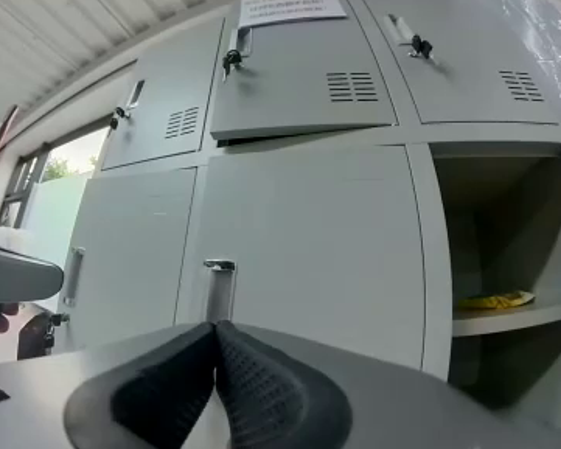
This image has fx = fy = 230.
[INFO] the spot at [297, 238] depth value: 27.9cm
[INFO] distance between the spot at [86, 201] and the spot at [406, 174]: 55.4cm
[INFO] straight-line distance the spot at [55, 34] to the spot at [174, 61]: 210.7cm
